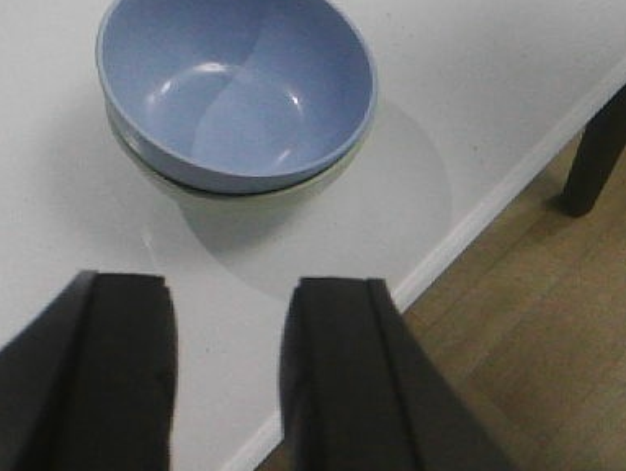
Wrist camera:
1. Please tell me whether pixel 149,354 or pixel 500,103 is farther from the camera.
pixel 500,103
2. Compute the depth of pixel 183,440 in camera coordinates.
14.1 in
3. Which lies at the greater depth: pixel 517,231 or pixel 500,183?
pixel 517,231
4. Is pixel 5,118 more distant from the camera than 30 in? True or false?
false
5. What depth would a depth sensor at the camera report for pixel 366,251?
16.1 in
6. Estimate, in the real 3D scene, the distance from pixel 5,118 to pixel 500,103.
11.0 in
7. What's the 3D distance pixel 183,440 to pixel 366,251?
5.0 in
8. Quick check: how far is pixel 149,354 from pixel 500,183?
14.1 in
